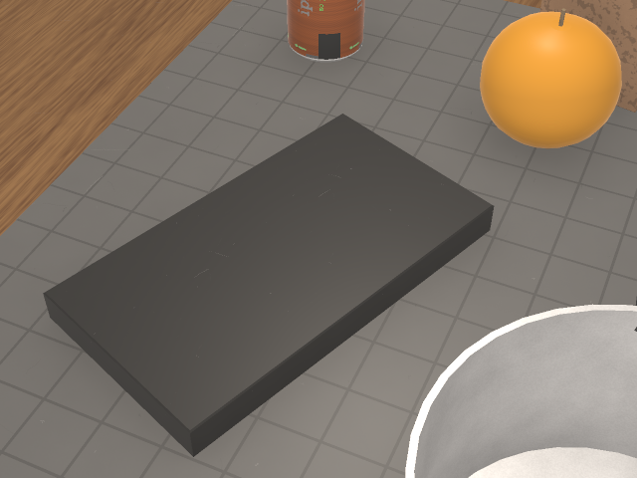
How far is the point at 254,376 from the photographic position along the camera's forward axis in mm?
457

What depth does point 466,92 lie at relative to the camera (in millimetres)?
652

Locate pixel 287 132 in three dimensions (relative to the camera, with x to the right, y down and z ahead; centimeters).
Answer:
(-2.0, -6.7, 62.1)

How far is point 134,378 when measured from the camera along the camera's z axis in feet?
1.498

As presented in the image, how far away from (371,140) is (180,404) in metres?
0.213

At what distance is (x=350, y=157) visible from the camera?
57.2 cm

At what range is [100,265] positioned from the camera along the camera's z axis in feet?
1.670

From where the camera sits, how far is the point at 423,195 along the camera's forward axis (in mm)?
548

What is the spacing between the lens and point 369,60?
0.679 m

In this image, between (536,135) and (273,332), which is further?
(536,135)

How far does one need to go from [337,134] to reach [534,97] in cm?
11.6

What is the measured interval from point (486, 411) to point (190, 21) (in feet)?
6.219

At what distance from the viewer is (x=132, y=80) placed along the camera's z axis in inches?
79.78

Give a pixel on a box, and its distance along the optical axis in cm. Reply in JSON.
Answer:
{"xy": [265, 276], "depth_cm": 50.3}

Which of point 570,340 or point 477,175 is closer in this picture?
point 570,340

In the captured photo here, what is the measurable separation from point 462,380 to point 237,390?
0.393 feet

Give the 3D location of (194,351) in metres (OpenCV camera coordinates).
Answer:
(-0.059, 0.053, 0.468)

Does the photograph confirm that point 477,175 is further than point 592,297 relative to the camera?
Yes
